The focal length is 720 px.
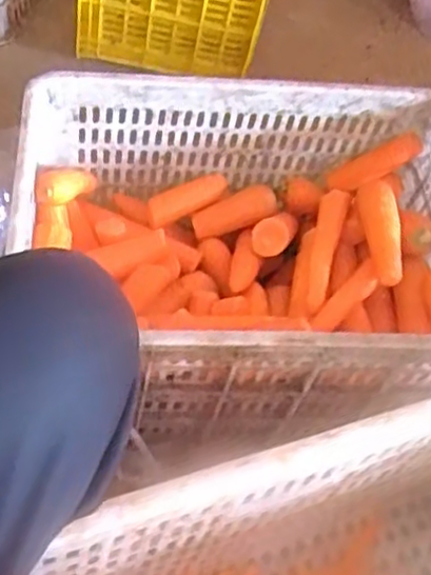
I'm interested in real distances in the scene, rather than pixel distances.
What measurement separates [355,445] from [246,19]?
2.473ft

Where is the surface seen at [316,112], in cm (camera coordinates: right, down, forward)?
(12.5, -21.9, 89.8)

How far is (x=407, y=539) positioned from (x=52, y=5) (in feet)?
3.468

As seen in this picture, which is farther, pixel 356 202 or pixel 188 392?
pixel 356 202

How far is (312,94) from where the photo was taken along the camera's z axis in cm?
87.1

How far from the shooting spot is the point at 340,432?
577 millimetres

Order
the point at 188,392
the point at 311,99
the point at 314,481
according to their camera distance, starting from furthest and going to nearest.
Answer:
the point at 311,99 → the point at 188,392 → the point at 314,481

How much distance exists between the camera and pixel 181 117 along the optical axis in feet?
2.881

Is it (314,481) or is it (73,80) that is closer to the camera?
(314,481)

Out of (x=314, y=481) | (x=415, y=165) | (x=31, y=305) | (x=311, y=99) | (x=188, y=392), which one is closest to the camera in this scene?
(x=31, y=305)

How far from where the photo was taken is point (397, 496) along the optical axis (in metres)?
0.883

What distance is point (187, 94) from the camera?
2.803ft

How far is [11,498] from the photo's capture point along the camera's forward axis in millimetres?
374

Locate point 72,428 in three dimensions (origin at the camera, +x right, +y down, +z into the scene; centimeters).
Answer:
(-7.6, 7.4, 38.8)

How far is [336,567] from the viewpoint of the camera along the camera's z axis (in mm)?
830

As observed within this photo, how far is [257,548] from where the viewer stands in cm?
83.4

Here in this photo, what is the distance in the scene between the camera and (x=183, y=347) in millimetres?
662

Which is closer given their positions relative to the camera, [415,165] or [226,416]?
[226,416]

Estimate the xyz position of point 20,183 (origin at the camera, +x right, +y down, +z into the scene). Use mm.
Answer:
(-199, -106, 719)

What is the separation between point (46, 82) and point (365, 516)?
0.611 m

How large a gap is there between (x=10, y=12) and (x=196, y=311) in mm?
682

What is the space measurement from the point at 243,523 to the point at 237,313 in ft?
0.801

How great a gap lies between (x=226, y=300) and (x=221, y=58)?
496mm
